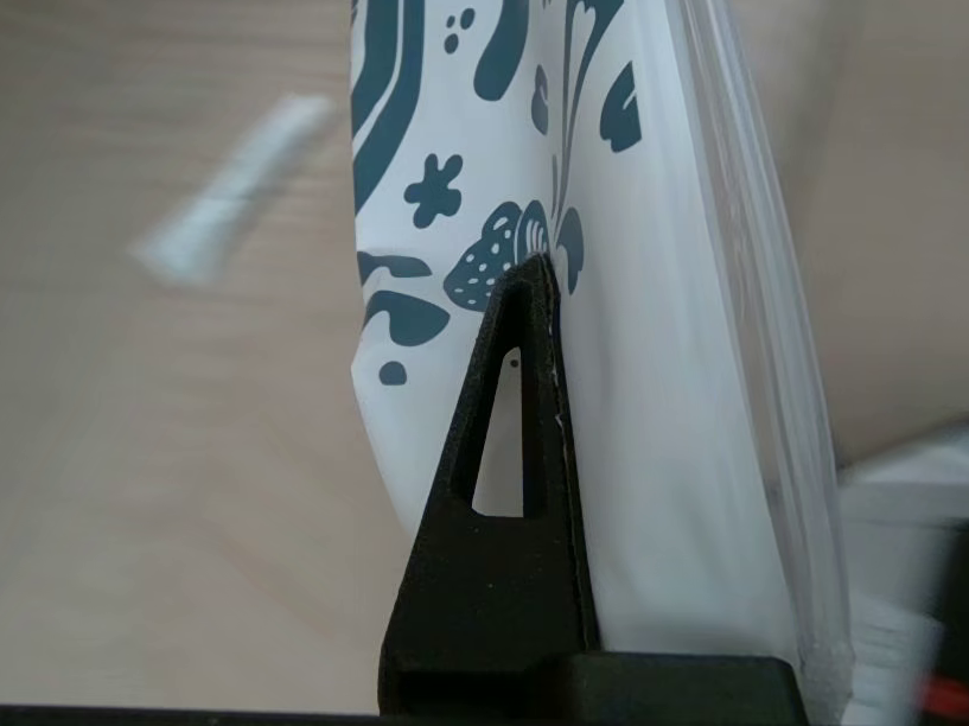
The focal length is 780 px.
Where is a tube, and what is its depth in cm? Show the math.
Position in the image: (231, 198)
Endpoints: (158, 279), (335, 102)
Apparent span = sqrt((335 - 158)^2 + (279 - 102)^2) = 250 px
Physical span ≈ 8.3 cm
Depth = focal length * physical span / apparent span = 780 * 8.3 / 250 = 25.9 cm
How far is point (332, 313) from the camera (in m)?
0.228
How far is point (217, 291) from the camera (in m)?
0.244
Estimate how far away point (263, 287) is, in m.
0.239
